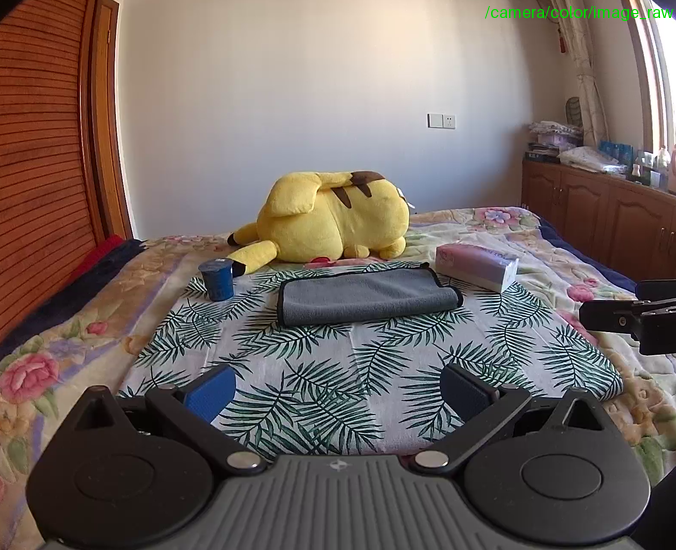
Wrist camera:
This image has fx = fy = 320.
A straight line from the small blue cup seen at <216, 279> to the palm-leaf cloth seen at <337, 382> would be 315mm long.
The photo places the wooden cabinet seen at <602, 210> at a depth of 1097mm.
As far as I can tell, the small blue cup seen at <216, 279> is 547mm from the camera.
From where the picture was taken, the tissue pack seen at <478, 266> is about 558mm away.
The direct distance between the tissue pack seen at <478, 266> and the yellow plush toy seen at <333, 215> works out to 367mm.
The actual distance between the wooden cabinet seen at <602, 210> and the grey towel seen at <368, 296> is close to 1373mm.
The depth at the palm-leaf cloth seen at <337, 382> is 353mm.
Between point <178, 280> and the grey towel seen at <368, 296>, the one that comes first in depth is the grey towel seen at <368, 296>.
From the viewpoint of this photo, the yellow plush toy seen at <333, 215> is 765mm away.
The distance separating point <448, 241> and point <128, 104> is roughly 1917mm.
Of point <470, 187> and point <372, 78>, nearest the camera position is point <372, 78>.
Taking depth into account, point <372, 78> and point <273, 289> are 1488mm apart.
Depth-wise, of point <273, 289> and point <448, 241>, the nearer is point <273, 289>.
